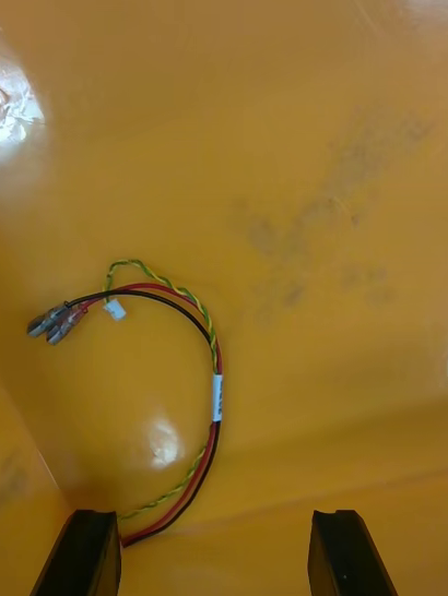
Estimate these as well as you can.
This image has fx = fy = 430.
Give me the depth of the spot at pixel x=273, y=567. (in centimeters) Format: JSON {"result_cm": 19.0}
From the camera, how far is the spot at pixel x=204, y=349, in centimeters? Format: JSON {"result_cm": 18.8}
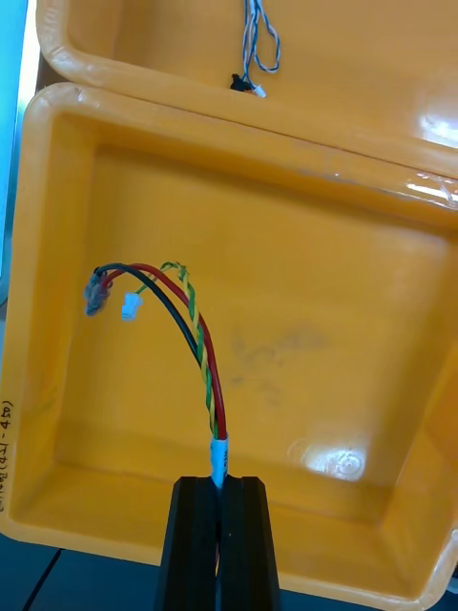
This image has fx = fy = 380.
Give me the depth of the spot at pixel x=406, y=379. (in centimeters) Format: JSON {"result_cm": 30.9}
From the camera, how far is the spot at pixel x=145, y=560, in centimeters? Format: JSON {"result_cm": 27.1}
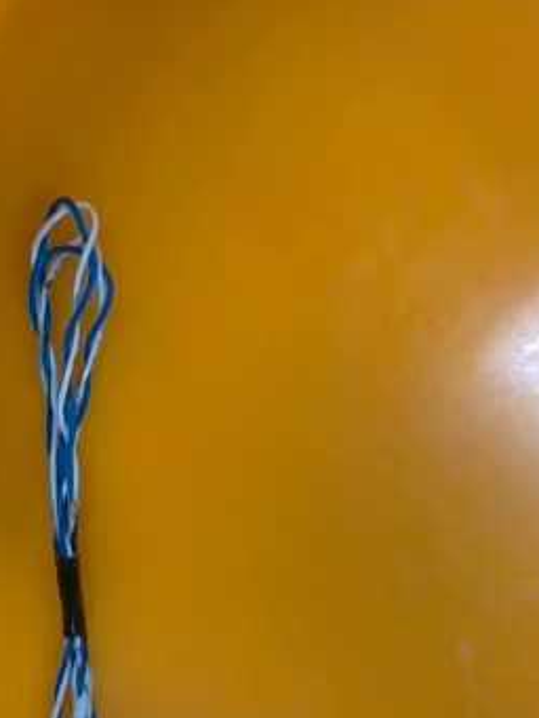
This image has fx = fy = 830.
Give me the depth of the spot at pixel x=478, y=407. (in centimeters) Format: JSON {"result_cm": 15.7}
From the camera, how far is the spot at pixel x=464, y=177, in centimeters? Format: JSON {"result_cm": 14.7}
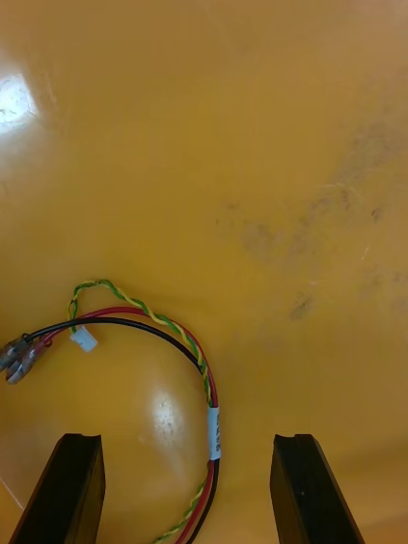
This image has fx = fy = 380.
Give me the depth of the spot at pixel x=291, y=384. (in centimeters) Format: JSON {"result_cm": 14.0}
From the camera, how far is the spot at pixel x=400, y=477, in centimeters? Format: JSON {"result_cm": 15.6}
